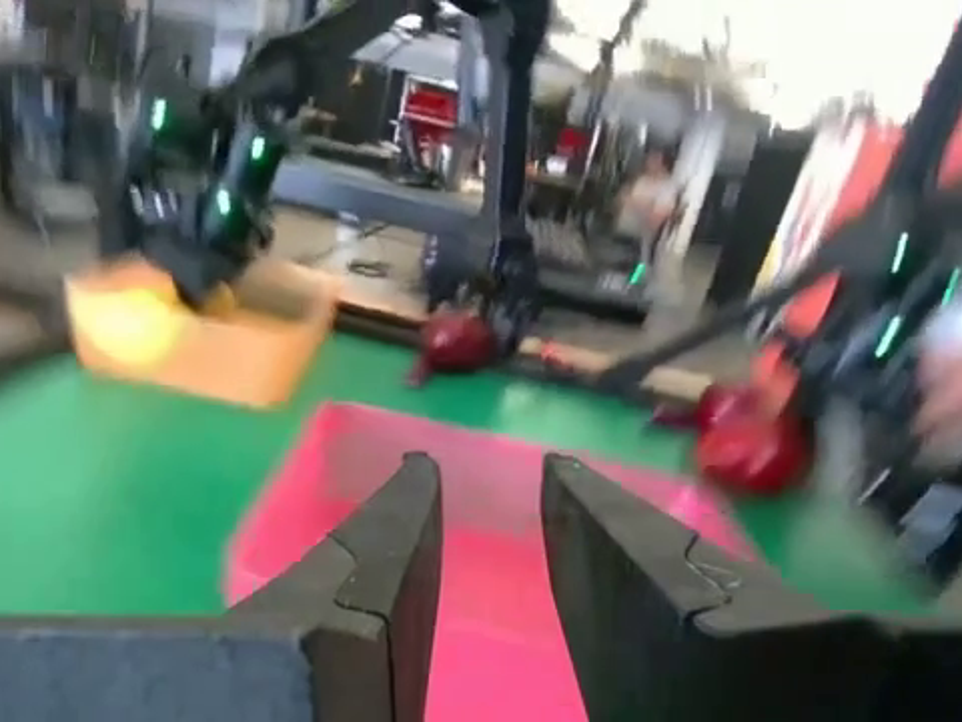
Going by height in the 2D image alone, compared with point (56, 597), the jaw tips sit higher.
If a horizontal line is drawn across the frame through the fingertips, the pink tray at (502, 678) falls below it.
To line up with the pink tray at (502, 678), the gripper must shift right.
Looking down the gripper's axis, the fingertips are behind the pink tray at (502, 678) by 11.4cm.
